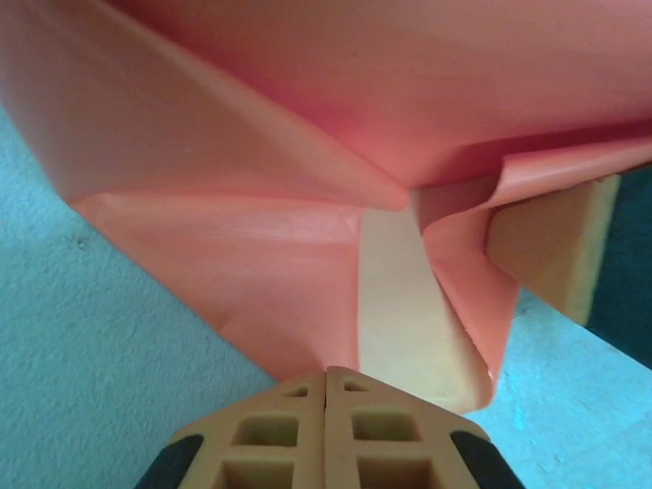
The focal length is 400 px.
more distant: the spot at (36, 219) or the spot at (426, 367):
the spot at (426, 367)
measured depth of the spot at (633, 227):
3.3 inches
the spot at (240, 181) camera depth:
3.6 inches
camera depth of the spot at (255, 272):
3.7 inches
the spot at (149, 340) distance from viewpoint:
3.3 inches
